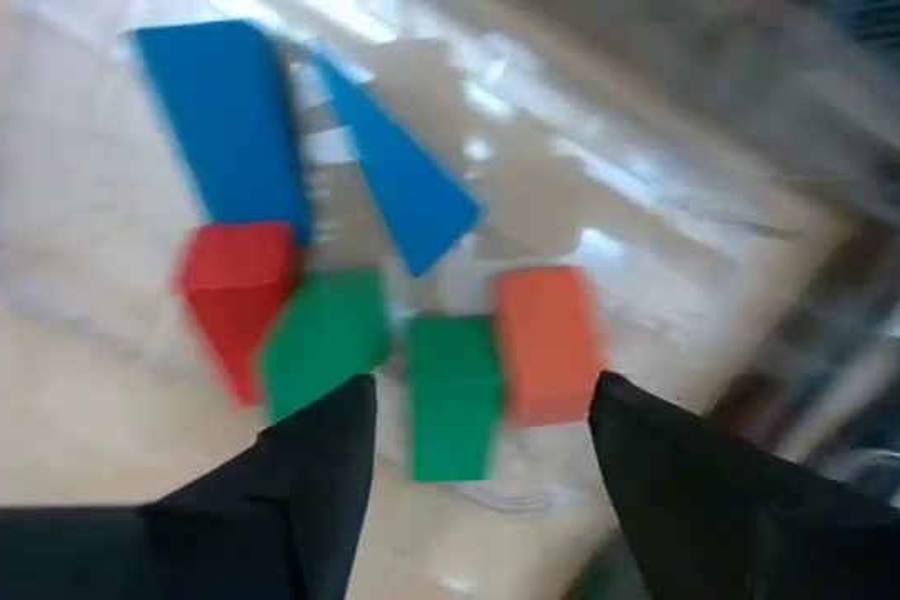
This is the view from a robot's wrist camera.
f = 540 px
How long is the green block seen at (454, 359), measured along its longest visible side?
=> I make the green block seen at (454, 359) about 5.6 centimeters.
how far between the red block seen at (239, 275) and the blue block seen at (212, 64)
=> The distance is about 5.5 centimeters.
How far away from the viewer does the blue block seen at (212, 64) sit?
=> 13.4 centimeters from the camera.
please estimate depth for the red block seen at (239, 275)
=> Roughly 15.2 centimeters.
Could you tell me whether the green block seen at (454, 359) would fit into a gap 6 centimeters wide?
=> Yes.
